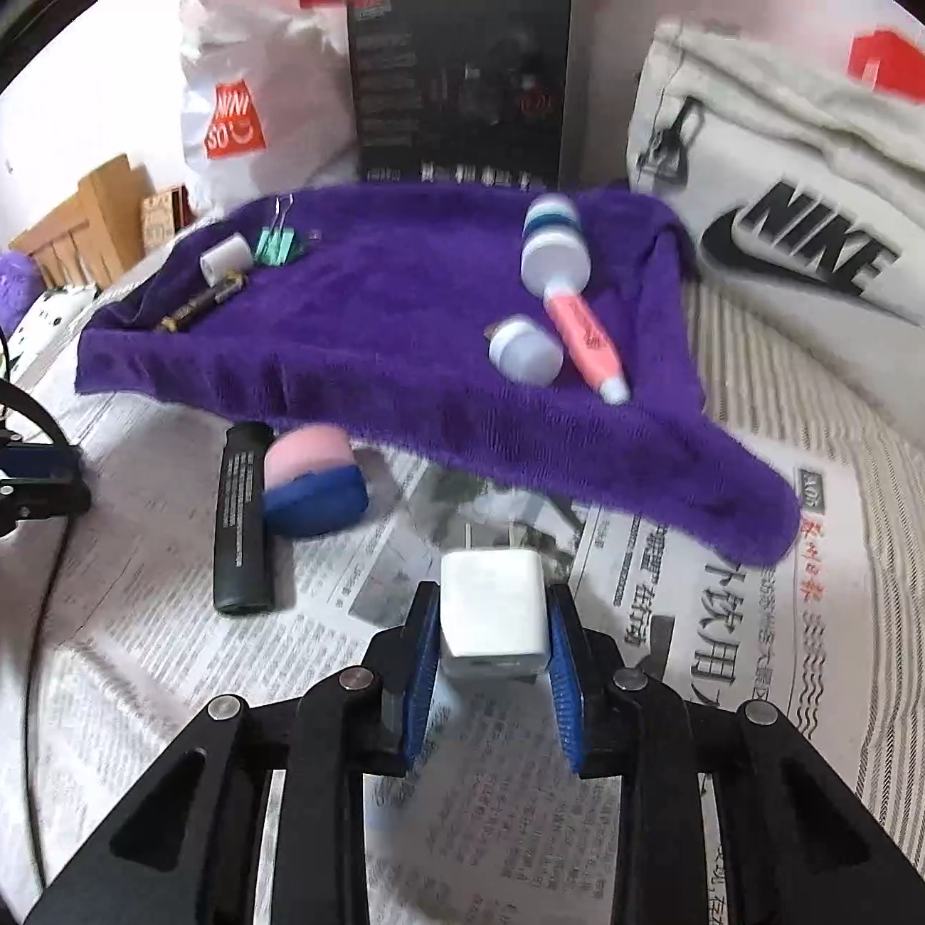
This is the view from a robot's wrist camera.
With a dark bar growing down from the image's top, would the small white cap at 526,354 stay uncovered longer than the white cube-shaped plug charger? Return JSON. -> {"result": "no"}
After applying np.flipud to the image, which would appear higher, the white cube-shaped plug charger or the small white cap at 526,354? Return JSON. -> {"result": "the white cube-shaped plug charger"}
Does `assert z(the small white cap at 526,354) <= z(the white cube-shaped plug charger)` pass, with z the distance along the camera's optical axis? Return JSON. -> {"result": "no"}
